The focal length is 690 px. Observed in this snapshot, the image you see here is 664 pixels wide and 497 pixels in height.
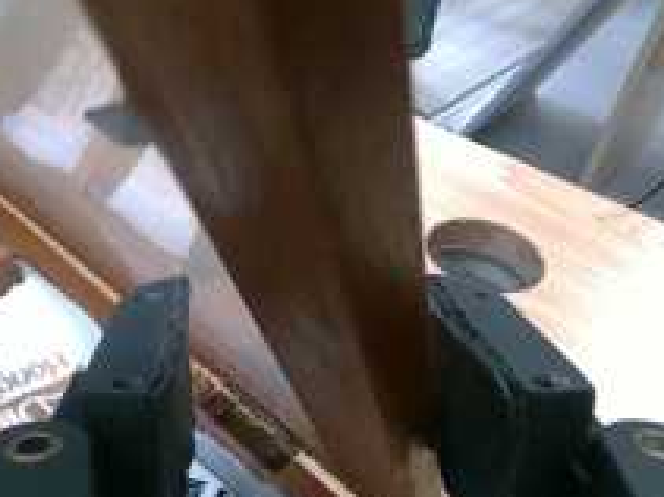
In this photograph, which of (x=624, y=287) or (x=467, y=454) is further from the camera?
(x=624, y=287)

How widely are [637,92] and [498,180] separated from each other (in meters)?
1.289

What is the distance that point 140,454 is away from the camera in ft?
0.232

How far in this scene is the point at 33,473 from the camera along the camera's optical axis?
0.060 metres

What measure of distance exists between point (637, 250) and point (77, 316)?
0.816ft

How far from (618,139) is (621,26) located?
1.208 metres

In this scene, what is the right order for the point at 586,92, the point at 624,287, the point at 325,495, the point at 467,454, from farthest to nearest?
the point at 586,92, the point at 624,287, the point at 325,495, the point at 467,454

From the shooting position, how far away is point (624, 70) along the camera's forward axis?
2269 mm

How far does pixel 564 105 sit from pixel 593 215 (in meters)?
1.805

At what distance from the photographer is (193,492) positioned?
137 millimetres

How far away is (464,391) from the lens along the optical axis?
0.084 m

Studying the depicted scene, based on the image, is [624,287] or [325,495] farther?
[624,287]

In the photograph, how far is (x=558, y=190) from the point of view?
0.352 m

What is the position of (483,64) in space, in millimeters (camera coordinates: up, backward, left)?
(556, -2183, -448)

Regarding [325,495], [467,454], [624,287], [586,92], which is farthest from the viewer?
[586,92]

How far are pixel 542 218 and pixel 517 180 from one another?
3.2 cm

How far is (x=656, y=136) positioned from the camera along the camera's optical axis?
171.6 cm

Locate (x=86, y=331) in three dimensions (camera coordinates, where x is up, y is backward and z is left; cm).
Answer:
(-2.2, -17.3, 6.5)

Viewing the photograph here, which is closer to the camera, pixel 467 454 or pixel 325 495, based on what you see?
pixel 467 454

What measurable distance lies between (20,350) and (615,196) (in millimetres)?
1671

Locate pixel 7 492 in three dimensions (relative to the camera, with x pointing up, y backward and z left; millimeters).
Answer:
(-22, -57, 29)

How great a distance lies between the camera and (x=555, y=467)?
7.5cm

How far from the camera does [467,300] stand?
9.4cm
